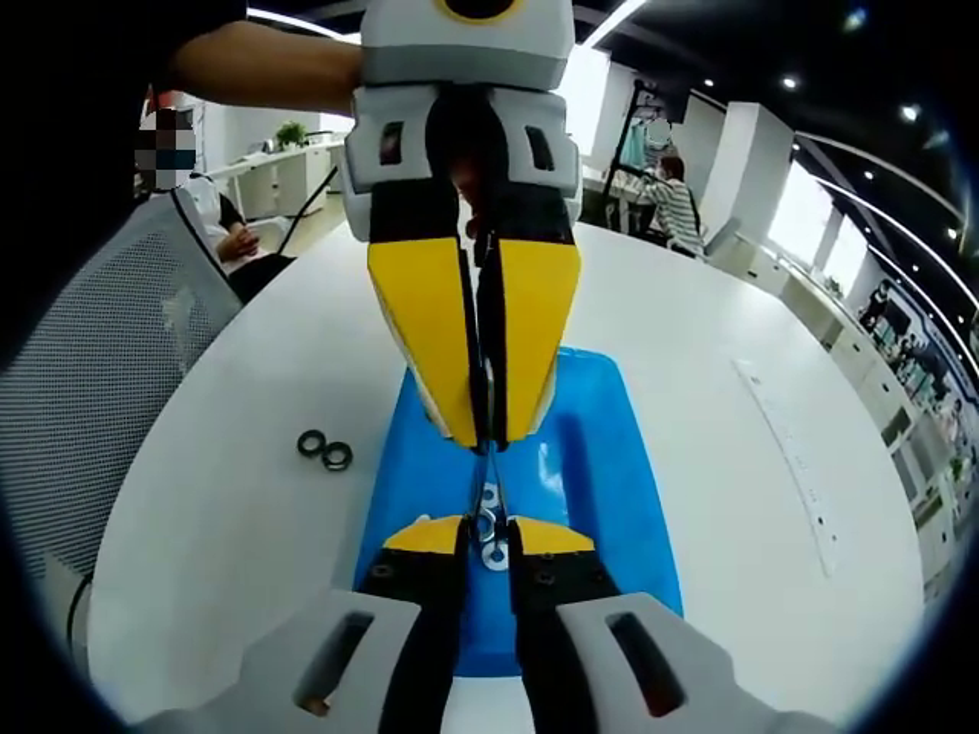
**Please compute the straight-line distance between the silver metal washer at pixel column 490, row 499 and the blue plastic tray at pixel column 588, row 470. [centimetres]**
The silver metal washer at pixel column 490, row 499 and the blue plastic tray at pixel column 588, row 470 are 6.3 centimetres apart.

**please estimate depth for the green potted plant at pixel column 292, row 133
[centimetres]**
The green potted plant at pixel column 292, row 133 is at a depth of 224.4 centimetres.

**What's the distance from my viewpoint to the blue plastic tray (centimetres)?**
The camera's distance to the blue plastic tray comes out to 18.6 centimetres.

